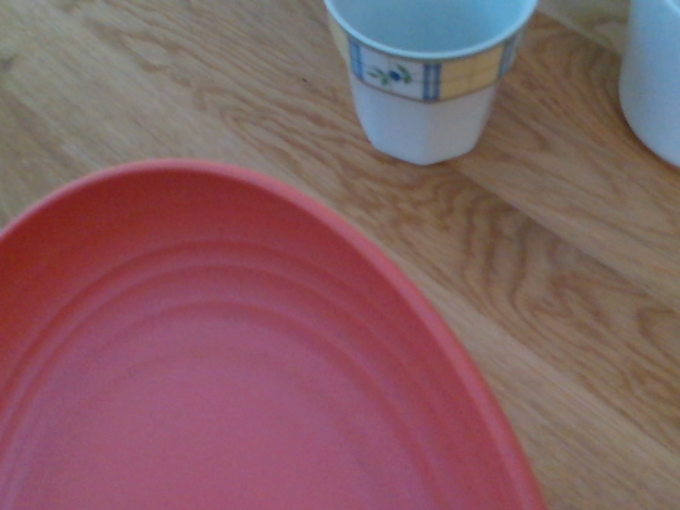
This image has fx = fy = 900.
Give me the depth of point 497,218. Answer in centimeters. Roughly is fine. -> 37 cm, roughly.
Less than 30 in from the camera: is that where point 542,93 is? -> Yep.
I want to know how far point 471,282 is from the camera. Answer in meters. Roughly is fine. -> About 0.36 m from the camera.
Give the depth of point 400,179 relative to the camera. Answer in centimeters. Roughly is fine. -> The depth is 38 cm.
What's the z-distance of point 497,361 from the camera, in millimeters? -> The camera is 342 mm from point 497,361.
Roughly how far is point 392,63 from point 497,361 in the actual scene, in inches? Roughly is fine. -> Close to 5 in.
